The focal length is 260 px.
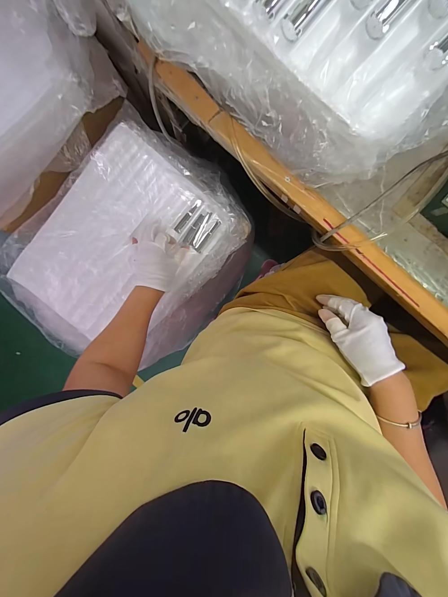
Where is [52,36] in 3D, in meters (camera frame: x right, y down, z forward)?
(-0.270, -0.414, 0.416)

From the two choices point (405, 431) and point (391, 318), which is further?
point (391, 318)

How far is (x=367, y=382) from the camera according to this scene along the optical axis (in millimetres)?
345

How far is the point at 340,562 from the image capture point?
155 millimetres

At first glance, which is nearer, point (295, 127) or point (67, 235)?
point (295, 127)

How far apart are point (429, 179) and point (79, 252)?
0.66 meters

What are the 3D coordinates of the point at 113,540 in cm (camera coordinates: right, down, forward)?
(-5.7, 12.4, 13.6)

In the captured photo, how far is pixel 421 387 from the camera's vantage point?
0.47 m

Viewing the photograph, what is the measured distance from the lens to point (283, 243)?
993 mm

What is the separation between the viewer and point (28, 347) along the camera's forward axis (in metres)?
1.29

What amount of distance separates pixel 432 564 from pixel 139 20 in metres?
0.49

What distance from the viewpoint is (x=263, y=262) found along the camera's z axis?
1031 millimetres

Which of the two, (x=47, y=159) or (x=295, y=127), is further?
(x=47, y=159)

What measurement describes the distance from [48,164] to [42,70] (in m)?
0.15

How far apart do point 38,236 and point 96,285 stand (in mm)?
163

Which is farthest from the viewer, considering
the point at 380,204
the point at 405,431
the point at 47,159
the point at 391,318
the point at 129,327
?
the point at 391,318

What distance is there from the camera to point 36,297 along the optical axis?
1.958 feet

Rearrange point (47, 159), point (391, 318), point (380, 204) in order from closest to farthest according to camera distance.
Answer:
point (380, 204) < point (47, 159) < point (391, 318)

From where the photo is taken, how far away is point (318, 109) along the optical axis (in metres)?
0.26

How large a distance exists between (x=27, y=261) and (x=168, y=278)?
331 millimetres

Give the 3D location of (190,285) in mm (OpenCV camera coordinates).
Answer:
(-71, -27, 556)

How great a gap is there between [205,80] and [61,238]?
479mm

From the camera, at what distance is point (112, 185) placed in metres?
0.56
